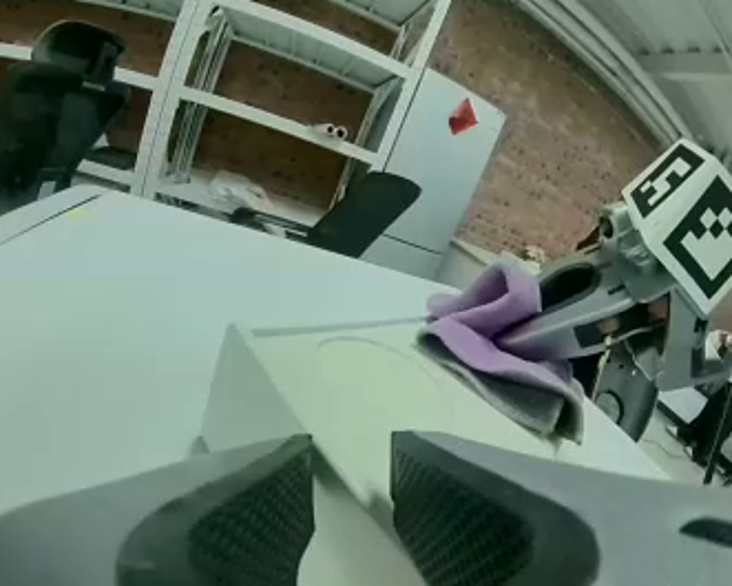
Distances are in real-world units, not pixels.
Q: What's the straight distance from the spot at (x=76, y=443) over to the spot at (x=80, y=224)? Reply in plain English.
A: Close to 32.2 cm.
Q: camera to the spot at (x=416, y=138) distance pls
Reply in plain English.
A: The spot at (x=416, y=138) sits about 152.4 cm away.
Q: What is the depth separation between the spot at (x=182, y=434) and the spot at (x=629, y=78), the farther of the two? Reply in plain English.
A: My estimate is 179.2 cm.
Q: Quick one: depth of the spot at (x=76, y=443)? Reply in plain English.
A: The spot at (x=76, y=443) sits about 14.3 cm away.
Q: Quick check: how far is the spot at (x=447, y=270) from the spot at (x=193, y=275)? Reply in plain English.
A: 199.7 cm
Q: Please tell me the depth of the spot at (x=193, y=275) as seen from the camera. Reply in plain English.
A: Depth: 35.8 cm.
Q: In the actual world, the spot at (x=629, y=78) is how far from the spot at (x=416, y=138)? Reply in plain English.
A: Just about 213.9 cm.
